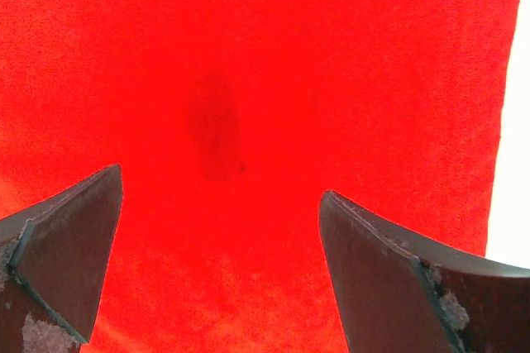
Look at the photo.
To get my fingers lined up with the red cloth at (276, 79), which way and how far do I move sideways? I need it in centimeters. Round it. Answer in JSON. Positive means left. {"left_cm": -3}
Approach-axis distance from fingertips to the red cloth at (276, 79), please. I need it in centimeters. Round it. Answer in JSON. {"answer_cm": 5}
